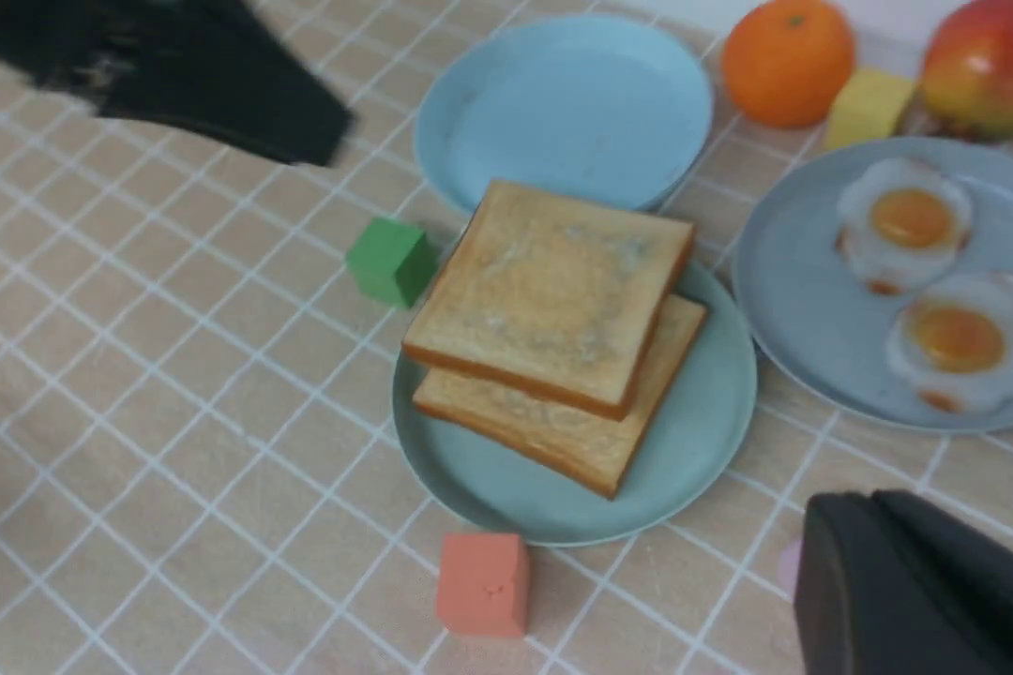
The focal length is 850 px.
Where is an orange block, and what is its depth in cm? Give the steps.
Location: (482, 561)
Endpoints: (480, 636), (486, 534)
Size in the image = √((486 - 480)² + (636 - 534)²) = 102 px
True size ≈ 4.5 cm
Distance = focal length · true size / size in the image = 850 · 4.5 / 102 = 37.5 cm
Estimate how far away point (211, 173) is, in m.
0.589
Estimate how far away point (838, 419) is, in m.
0.421
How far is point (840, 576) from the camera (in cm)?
9.1
